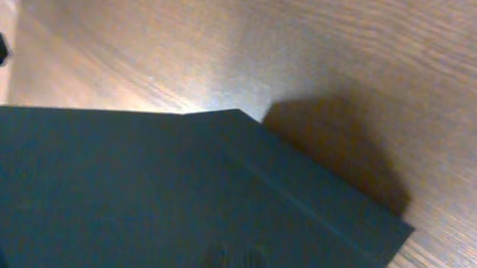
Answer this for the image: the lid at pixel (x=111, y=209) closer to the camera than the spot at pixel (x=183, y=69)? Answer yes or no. yes
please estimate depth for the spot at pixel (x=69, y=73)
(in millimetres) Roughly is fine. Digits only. 654
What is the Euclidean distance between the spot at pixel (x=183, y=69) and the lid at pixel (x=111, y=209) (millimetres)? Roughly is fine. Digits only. 321
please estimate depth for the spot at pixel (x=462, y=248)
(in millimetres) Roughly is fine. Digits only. 273
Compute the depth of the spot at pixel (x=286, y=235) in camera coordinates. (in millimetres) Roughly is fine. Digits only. 218
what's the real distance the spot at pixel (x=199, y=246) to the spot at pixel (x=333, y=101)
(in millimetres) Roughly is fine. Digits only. 216
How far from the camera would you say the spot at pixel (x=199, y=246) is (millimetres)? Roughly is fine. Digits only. 171
